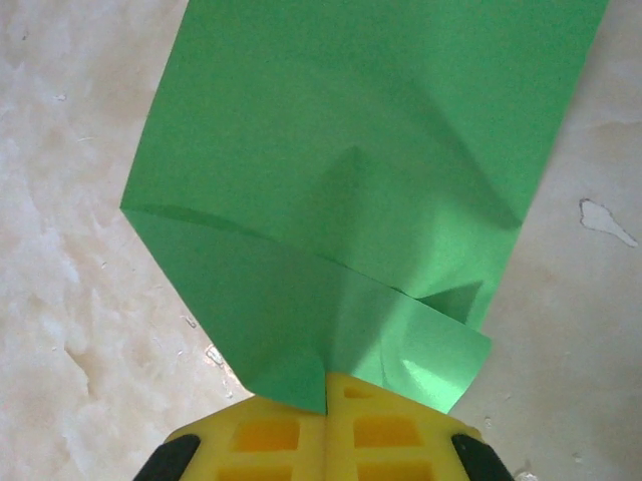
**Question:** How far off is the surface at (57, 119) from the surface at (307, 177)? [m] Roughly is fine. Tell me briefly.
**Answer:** Straight line: 0.15 m.

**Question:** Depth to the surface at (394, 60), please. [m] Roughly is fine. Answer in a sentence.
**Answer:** The camera is 0.13 m from the surface at (394, 60).

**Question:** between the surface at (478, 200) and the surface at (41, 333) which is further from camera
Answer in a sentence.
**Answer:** The surface at (41, 333) is deeper.

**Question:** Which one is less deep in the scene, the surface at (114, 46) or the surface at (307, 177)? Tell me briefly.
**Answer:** the surface at (307, 177)

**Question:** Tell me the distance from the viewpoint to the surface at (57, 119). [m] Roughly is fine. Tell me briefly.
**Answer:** 0.19 m or so.

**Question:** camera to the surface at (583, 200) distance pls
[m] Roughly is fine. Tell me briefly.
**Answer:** Roughly 0.11 m from the viewpoint.

